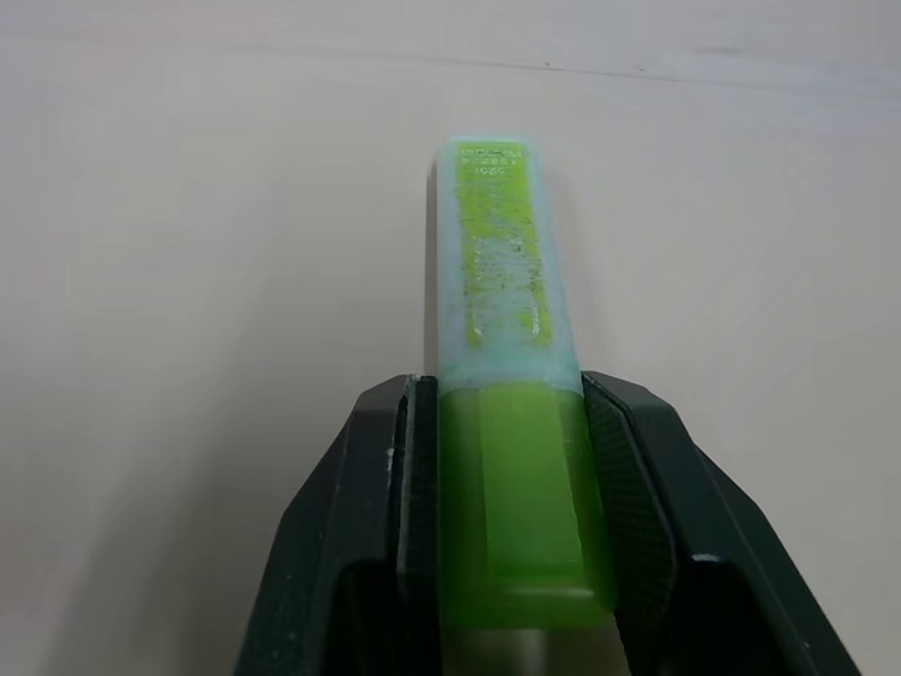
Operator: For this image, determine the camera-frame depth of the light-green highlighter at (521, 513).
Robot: 2.9in, roughly.
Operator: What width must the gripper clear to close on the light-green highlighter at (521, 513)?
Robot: Around 0.9in across.
